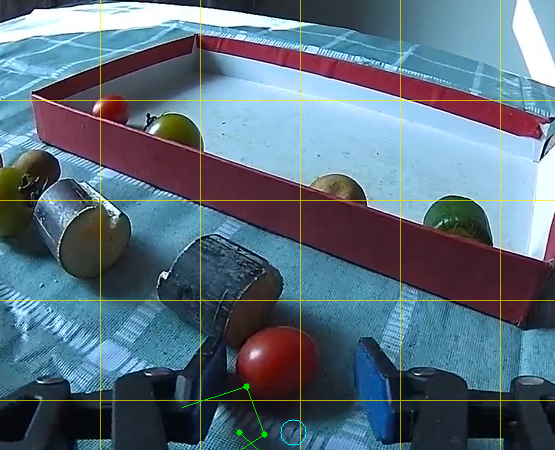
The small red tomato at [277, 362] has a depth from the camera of 147 mm.
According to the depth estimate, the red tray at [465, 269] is 189 mm from the camera.
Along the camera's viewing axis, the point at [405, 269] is 204 mm out.
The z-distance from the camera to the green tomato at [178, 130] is 251 mm.
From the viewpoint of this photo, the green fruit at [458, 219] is 206 mm away.
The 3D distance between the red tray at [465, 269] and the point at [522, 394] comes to 115 mm.
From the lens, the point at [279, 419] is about 149 mm away.
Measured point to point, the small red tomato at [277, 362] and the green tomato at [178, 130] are 149 mm apart.
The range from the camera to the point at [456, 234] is 202 mm.
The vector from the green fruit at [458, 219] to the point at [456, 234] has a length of 9 mm.
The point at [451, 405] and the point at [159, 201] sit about 200 mm from each other.
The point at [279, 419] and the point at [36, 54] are 484 mm apart.
